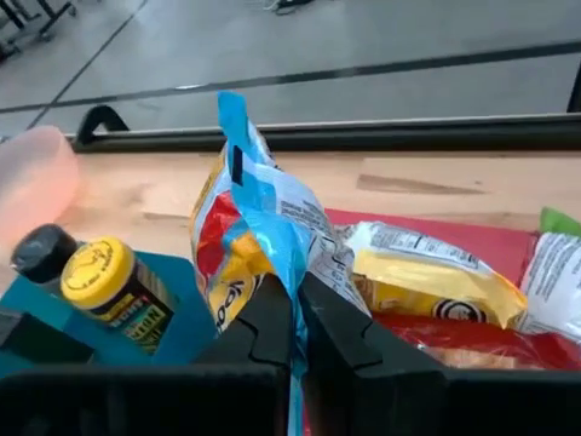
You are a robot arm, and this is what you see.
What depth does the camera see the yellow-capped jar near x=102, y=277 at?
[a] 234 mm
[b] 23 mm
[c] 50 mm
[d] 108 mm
[a] 234 mm
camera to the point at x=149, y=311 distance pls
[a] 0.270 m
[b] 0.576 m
[a] 0.270 m
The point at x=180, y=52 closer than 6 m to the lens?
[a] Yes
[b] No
[a] Yes
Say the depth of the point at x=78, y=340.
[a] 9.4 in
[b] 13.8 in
[b] 13.8 in
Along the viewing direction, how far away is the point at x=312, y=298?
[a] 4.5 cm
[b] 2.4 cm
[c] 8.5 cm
[c] 8.5 cm
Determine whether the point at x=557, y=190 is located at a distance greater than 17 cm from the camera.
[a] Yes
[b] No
[a] Yes
